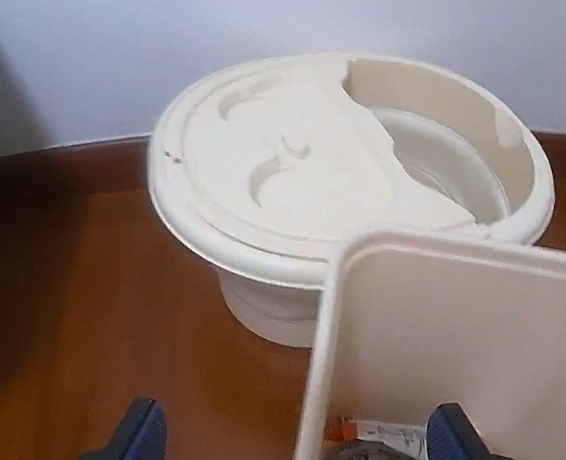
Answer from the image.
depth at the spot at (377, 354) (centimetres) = 35.7
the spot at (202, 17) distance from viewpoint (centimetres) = 51.0
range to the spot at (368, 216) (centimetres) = 38.3
